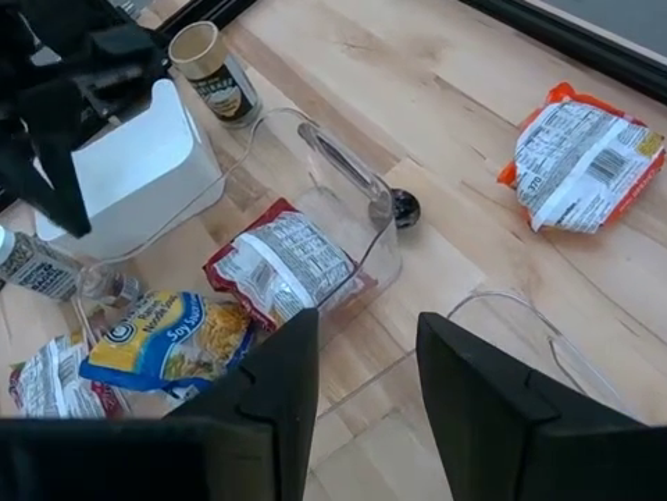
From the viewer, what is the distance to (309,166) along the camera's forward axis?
1.653ft

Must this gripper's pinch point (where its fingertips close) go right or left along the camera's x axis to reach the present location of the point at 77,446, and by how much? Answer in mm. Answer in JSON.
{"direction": "left", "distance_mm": 29}

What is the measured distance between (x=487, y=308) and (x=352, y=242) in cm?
14.1

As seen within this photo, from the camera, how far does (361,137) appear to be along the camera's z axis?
0.499 meters

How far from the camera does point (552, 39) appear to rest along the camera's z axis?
46.7cm

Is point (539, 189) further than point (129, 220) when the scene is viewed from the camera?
No

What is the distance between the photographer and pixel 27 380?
1.461 feet

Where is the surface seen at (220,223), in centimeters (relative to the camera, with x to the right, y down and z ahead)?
(-12.8, -3.0, 50.7)

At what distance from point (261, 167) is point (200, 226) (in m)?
0.097

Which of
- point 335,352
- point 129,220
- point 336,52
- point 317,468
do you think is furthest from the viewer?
point 336,52

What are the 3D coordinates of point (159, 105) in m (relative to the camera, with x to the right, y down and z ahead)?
(-0.205, -0.170, 0.525)

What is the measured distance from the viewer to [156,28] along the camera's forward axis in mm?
690

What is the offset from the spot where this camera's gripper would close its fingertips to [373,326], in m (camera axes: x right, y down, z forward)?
(0.026, 0.049, 0.297)

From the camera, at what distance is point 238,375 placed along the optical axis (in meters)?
0.070

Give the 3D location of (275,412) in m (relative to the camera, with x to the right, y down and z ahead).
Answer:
(-0.008, 0.021, 0.059)

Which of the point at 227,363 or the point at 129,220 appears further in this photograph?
the point at 129,220

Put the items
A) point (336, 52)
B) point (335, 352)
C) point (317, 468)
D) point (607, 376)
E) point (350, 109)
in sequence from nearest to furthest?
point (607, 376) < point (317, 468) < point (335, 352) < point (350, 109) < point (336, 52)

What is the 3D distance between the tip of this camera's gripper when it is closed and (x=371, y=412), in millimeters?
292

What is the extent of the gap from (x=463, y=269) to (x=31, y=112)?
33.6 cm

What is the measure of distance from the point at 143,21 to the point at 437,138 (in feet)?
1.782

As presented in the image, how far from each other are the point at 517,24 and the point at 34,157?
0.484 metres

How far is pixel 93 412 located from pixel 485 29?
0.568 metres

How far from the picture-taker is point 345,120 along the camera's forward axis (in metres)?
0.515

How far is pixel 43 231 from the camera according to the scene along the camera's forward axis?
470 millimetres

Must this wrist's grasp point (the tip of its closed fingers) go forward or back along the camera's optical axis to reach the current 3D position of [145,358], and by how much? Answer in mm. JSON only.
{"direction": "forward", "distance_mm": 236}

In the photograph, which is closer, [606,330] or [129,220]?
[606,330]

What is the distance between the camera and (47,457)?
3.4cm
